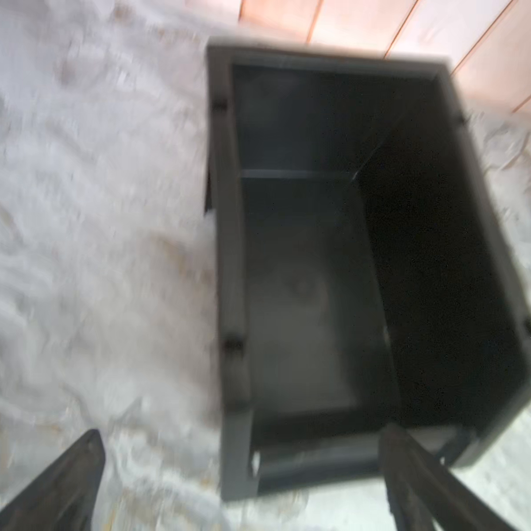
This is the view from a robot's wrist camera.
You're trying to reach the black bin at (375,323). Move left or right?
Answer: That's right.
How far ahead of the fingertips, along the approach axis, is the black bin at (375,323)?
Answer: Something like 9.2 cm.
